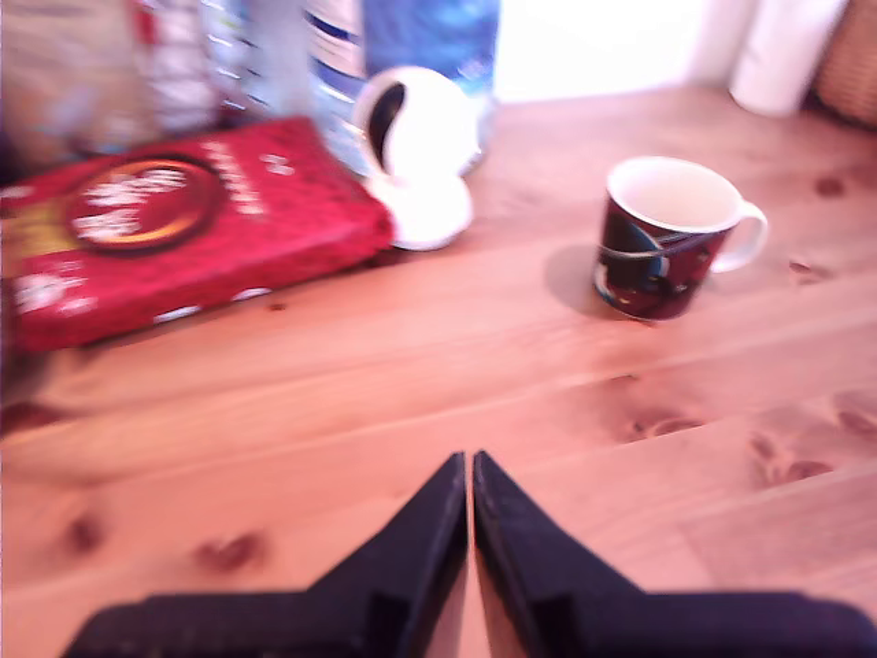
Q: Hey, how wide's the mug seen at [663, 236]? Tell me briefly.
A: About 0.108 m.
Q: The mug seen at [663, 236] — depth? Answer in a sentence.
A: I'd say 0.365 m.
